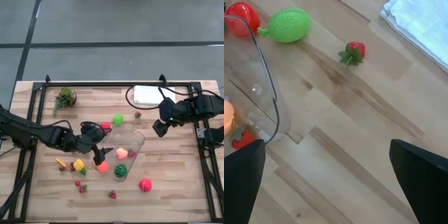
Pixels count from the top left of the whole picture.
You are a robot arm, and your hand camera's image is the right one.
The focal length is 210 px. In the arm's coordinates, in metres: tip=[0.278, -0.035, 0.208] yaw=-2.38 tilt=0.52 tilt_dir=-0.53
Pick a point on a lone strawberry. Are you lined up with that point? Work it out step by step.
Lone strawberry: pixel (353, 51)
Spot straight below the gripper: (341, 144)
Offset right in the picture ≈ 0.020 m
Offset up in the picture ≈ 0.137 m
Picture right, in the arm's axes = (cos(yaw), sin(yaw)) = (cos(-2.38), sin(-2.38)) = (-0.724, -0.690)
Picture up, in the arm's axes = (-sin(yaw), cos(yaw)) = (0.690, -0.724)
Move = offset right × picture right + offset up × picture up = 0.020 × (-0.724, -0.690) + 0.137 × (0.690, -0.724) = (0.080, -0.113) m
New position = tip + move = (0.278, -0.035) + (0.080, -0.113) = (0.358, -0.148) m
Length of the move = √(0.080² + (-0.113)²) = 0.138 m
Lined up (within 0.02 m)? 0.138 ≥ 0.02, so no
